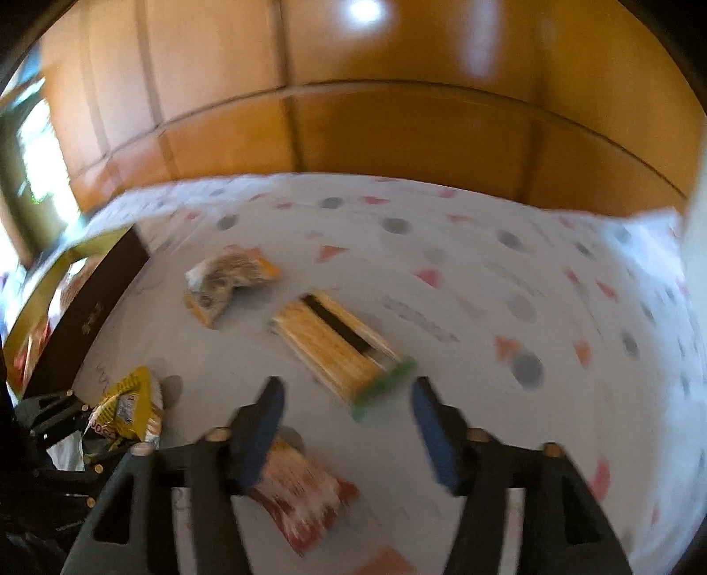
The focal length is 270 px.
Which is more close to camera, pixel [290, 318] or pixel [361, 414]?
pixel [361, 414]
Which object lies further away from the lens, pixel [150, 328] or pixel [505, 179]?
pixel [505, 179]
How far is pixel [180, 105] from where the picture was taken? A rough figure will do. Spell it out.
three hundred seventy-seven millimetres
How far is pixel [161, 255] located from pixel [469, 414]? A rough figure will do. Spell it out.
three hundred eighty millimetres
How far away from the viewer does pixel [469, 414] sit? A rough figure will do. Spell it out.
one hundred fifty-seven millimetres
What's the camera depth reading for pixel [161, 255]? A rough figure will do. Spell it out.
two hundred ninety-three millimetres
